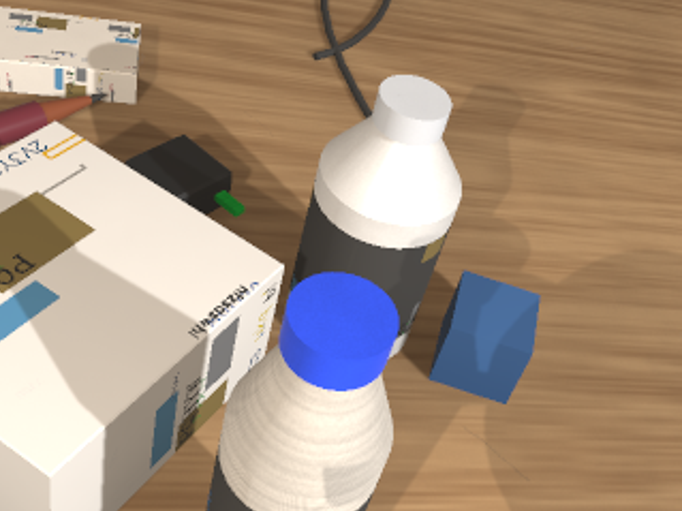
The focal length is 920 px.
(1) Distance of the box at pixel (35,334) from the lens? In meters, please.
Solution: About 0.333 m.
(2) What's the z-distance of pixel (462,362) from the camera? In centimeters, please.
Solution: About 42.8 cm.
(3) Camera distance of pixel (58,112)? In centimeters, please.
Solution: About 50.6 cm.
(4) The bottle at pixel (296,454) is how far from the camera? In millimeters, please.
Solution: About 254 mm.
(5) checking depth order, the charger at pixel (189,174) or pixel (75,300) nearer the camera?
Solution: Pixel (75,300).
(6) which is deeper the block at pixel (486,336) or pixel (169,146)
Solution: Pixel (169,146).
